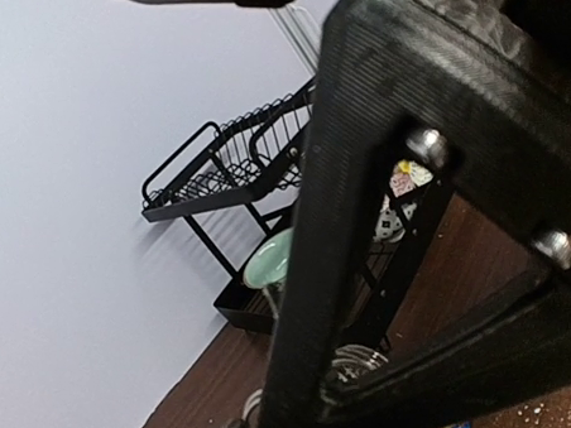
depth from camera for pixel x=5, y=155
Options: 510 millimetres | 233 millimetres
510 millimetres
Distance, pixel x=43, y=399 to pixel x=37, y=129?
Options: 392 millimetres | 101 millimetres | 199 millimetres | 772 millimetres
392 millimetres
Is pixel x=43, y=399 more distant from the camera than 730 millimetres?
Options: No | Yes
No
